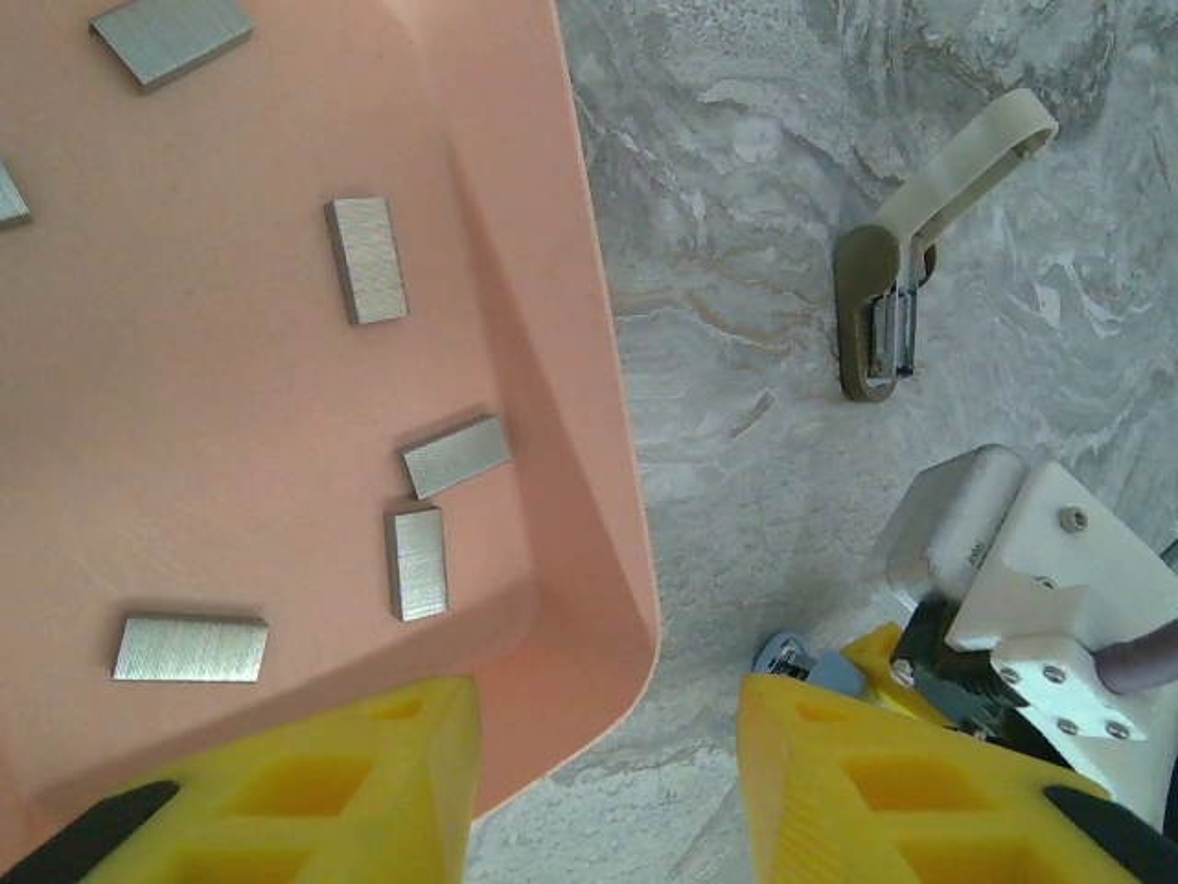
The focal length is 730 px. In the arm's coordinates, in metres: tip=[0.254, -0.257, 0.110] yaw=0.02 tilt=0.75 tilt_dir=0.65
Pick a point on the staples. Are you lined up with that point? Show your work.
Staples: at (455, 455)
Going straight down, the gripper lands at: (361, 582)
Gap right in the image ≈ 0.023 m
Gap up in the image ≈ 0.030 m
Image right, in the arm's axes = (cos(yaw), sin(yaw)) = (cos(0.02), sin(0.02)) = (1.000, 0.020)
Image up, in the arm's axes = (-sin(yaw), cos(yaw)) = (-0.020, 1.000)
Move = gap right × image right + gap up × image up = 0.023 × (1.000, 0.020) + 0.030 × (-0.020, 1.000) = (0.022, 0.030) m
Goal = tip + move = (0.254, -0.257) + (0.022, 0.030) = (0.276, -0.227) m
Length of the move = √(0.022² + 0.030²) = 0.037 m
Lined up (within 0.02 m)? 0.037 ≥ 0.02, so no
